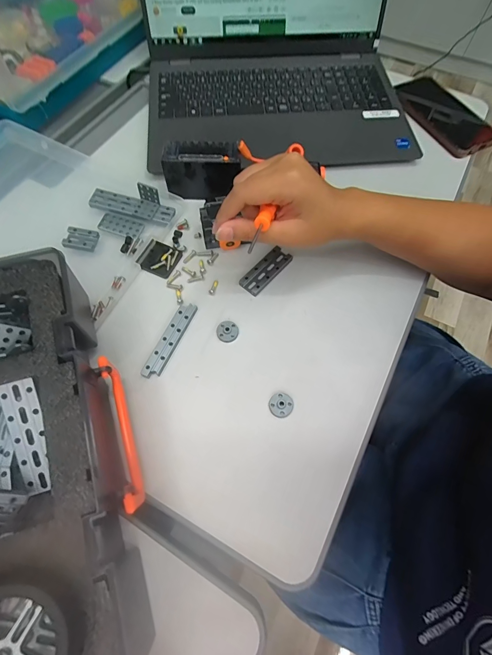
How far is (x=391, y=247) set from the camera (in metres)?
0.331

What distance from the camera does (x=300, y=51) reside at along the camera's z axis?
0.511 meters

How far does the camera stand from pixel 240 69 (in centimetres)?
50.1

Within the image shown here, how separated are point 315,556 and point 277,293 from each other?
0.238 m

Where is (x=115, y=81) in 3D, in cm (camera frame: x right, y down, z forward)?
(-20.1, -38.0, 51.4)

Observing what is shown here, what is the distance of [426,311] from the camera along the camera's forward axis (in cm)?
102.6

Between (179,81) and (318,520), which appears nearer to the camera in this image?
(318,520)

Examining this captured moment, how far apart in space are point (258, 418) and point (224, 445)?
0.129 ft

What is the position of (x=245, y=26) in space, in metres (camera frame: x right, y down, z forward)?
(-0.001, -0.449, 0.497)

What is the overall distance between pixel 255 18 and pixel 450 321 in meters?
0.907

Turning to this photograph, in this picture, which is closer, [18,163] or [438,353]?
[18,163]

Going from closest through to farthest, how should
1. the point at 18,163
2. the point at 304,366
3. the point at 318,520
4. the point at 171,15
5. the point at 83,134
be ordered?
the point at 318,520, the point at 304,366, the point at 18,163, the point at 171,15, the point at 83,134

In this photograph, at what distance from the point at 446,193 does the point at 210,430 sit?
0.610 m

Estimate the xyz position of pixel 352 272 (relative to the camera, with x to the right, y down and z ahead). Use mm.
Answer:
(119, -61, 371)

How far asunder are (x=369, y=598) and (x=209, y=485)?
25.2cm

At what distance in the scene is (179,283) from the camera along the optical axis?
359mm

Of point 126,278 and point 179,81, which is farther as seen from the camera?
point 179,81

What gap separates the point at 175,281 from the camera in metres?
0.359

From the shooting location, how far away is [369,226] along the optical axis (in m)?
0.310

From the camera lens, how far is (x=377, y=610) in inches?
14.50

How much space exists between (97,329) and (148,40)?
0.460 metres

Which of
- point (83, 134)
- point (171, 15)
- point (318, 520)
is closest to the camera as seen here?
point (318, 520)

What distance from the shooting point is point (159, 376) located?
317 mm
